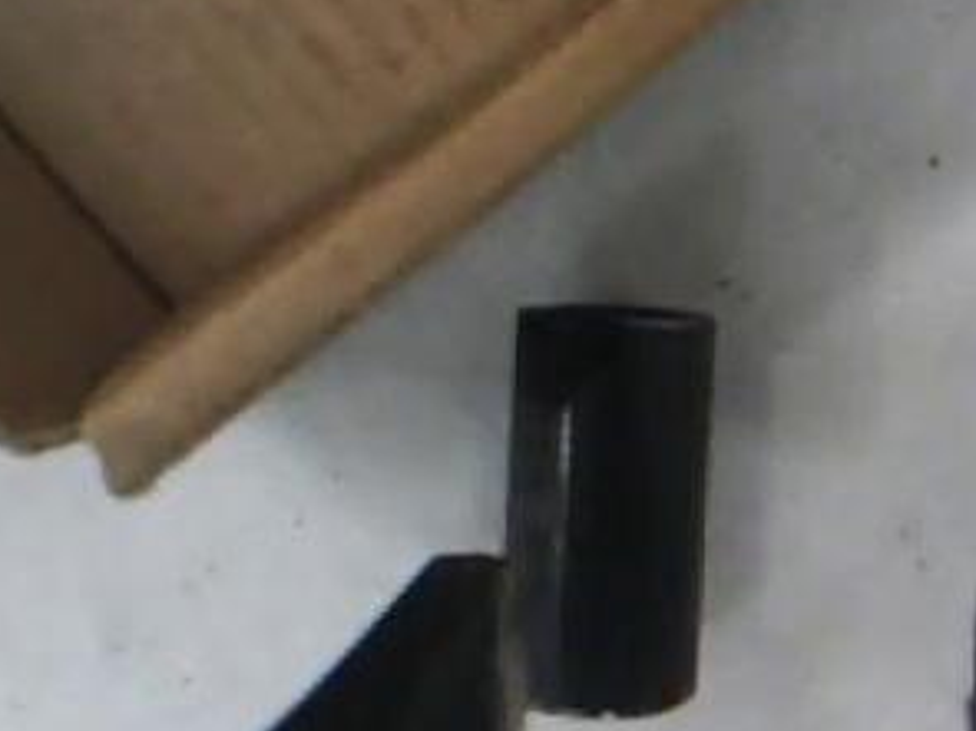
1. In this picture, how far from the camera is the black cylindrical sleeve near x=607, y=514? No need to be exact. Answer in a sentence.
The black cylindrical sleeve near x=607, y=514 has a depth from the camera of 0.14 metres.
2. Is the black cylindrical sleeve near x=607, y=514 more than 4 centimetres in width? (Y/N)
N
